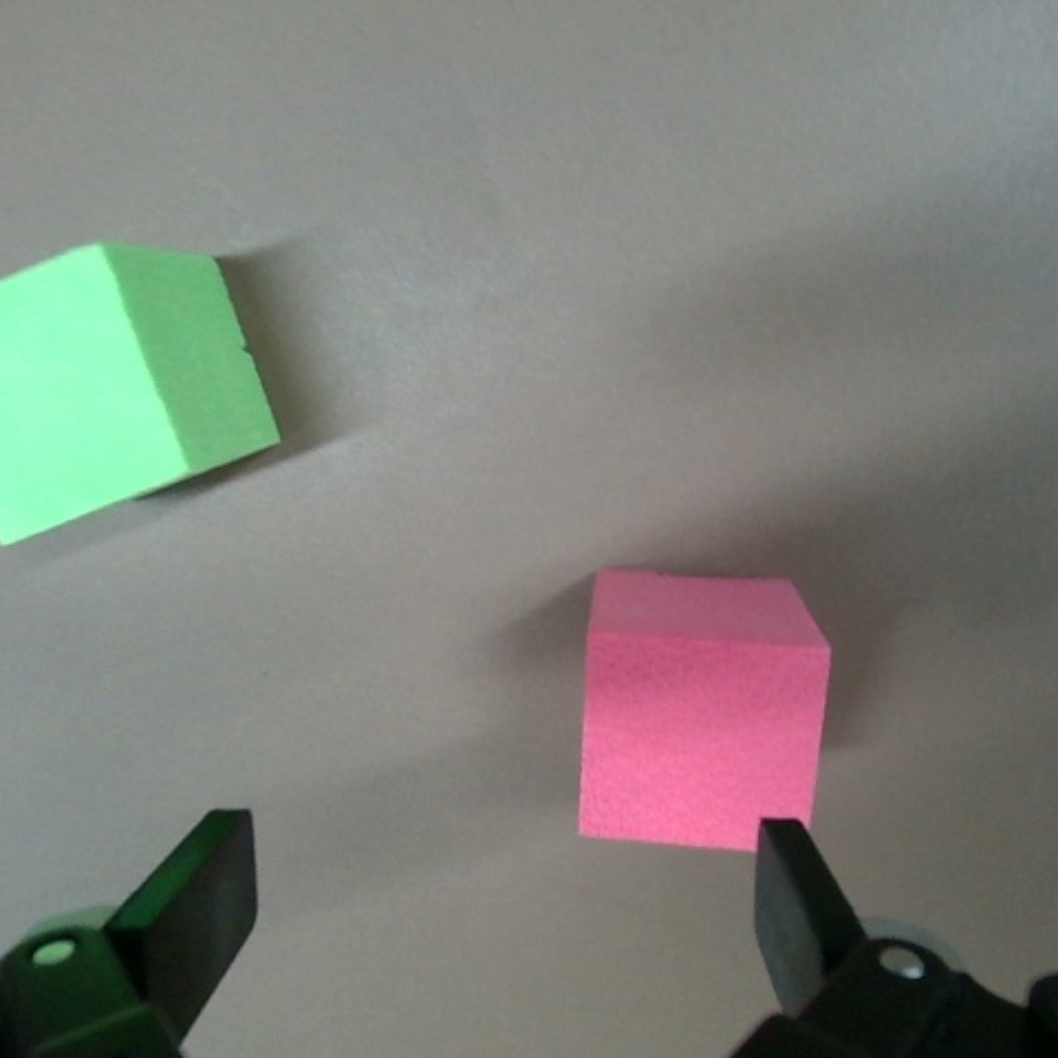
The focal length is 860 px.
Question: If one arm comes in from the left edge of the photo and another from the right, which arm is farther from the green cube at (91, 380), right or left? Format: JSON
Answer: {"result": "right"}

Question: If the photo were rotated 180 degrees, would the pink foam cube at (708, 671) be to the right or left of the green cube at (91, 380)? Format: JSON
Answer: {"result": "left"}

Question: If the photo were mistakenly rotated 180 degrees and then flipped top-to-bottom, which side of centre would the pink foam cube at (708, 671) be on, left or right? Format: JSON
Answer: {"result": "left"}

